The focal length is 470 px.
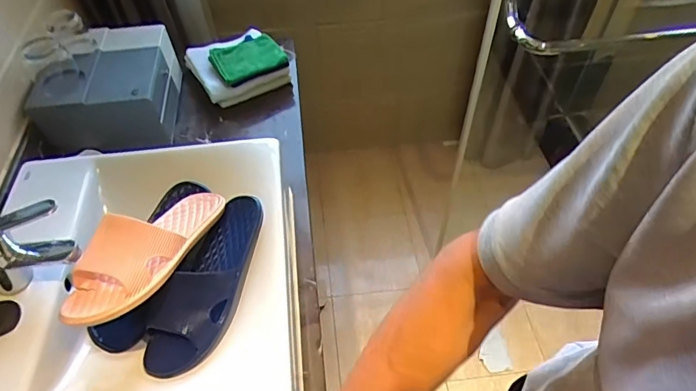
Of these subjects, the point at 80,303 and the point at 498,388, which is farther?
the point at 498,388

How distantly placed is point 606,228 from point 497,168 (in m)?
1.41

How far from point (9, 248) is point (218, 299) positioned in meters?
0.25

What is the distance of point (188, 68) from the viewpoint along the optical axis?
947mm

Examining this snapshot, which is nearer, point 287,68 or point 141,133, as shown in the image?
point 141,133

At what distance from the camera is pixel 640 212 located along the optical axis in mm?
261

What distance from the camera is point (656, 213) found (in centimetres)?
22.8

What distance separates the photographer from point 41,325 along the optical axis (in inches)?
22.50

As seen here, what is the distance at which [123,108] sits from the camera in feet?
2.58

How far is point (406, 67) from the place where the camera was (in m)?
1.37

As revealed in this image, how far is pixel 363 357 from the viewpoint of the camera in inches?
15.68

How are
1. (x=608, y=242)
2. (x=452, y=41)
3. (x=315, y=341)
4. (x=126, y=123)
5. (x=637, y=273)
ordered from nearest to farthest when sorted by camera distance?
1. (x=637, y=273)
2. (x=608, y=242)
3. (x=315, y=341)
4. (x=126, y=123)
5. (x=452, y=41)

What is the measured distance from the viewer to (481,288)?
38.7 centimetres

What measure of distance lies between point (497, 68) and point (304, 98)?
598mm

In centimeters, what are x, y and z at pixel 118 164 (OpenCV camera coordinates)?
(-34.9, -4.8, 71.1)

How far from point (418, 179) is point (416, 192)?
0.05m

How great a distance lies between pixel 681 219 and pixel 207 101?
86.2cm

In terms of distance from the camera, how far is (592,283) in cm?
31.0

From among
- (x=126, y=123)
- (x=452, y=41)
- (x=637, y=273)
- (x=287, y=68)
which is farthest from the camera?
(x=452, y=41)

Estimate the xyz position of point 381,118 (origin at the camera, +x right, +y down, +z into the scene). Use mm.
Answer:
(118, -268, 1635)

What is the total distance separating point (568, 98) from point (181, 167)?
1.28 meters

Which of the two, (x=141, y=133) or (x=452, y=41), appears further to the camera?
(x=452, y=41)

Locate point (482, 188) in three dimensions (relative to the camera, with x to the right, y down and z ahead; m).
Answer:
(0.479, -0.026, 1.656)
